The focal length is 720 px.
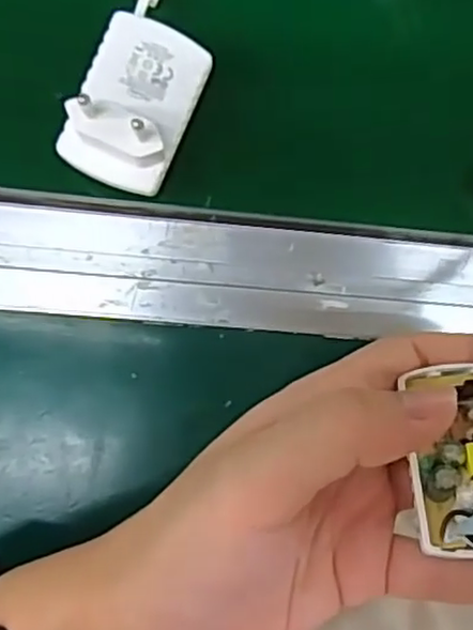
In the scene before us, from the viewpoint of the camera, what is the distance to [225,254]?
0.940ft

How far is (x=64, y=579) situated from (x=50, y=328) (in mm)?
104

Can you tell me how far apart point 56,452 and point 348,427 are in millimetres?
141

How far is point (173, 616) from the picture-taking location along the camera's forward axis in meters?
0.194

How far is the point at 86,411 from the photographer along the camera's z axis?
11.00 inches

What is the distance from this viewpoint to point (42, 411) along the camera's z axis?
11.01 inches

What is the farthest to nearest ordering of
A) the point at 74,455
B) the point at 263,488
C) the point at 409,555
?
1. the point at 74,455
2. the point at 409,555
3. the point at 263,488

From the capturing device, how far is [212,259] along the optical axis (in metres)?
0.286

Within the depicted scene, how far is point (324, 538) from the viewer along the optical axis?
222 mm

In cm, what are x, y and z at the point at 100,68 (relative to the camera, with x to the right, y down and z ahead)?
(-4.8, -8.8, 26.8)

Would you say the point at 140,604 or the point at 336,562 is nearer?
the point at 140,604

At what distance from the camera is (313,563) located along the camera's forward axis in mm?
221

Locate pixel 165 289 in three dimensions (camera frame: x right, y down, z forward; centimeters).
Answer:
(-2.7, -0.9, 28.1)

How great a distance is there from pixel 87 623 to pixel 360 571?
8.4cm

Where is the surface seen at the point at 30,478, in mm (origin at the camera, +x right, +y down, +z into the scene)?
(-77, 63, 278)

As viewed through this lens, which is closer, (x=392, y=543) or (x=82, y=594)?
(x=82, y=594)

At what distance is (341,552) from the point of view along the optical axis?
0.223 m

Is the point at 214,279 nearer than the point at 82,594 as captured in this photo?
No

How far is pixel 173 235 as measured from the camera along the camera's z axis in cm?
28.2

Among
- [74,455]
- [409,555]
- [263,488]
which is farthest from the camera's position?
[74,455]

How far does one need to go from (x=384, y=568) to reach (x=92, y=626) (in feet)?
0.294

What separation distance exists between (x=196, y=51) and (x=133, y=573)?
0.184 meters

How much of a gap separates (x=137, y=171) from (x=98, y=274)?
44 millimetres
